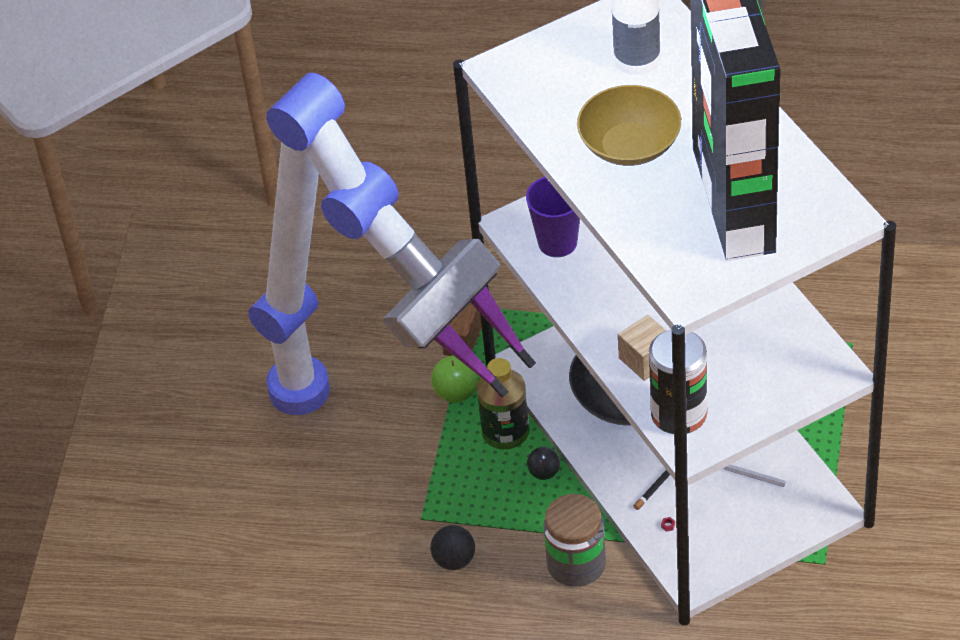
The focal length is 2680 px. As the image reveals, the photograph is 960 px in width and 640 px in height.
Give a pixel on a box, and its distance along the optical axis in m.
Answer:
(736, 122), 2.758 m

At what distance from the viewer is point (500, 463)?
347.2 centimetres

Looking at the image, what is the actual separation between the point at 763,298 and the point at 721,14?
566 mm

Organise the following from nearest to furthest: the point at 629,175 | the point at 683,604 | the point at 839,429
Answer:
the point at 629,175
the point at 683,604
the point at 839,429

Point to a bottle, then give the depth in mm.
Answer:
[505,411], 3425 mm

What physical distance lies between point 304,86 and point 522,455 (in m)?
0.660

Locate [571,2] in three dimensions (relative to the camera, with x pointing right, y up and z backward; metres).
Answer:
(0.169, 0.585, -4.933)

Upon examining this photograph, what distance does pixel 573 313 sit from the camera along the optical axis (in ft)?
10.658

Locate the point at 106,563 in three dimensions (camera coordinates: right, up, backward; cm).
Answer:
(-47.7, -31.1, -341.6)

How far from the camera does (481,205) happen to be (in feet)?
15.168

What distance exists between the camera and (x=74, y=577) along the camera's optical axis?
340.6cm

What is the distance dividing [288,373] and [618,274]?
0.492 m

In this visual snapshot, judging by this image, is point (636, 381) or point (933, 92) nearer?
point (636, 381)

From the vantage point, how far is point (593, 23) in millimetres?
3178

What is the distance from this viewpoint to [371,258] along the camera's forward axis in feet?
12.201

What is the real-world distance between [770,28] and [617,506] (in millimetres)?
1683

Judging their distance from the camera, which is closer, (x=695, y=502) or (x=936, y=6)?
(x=695, y=502)

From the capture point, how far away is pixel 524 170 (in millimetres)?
4669

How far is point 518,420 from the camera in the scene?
3450mm
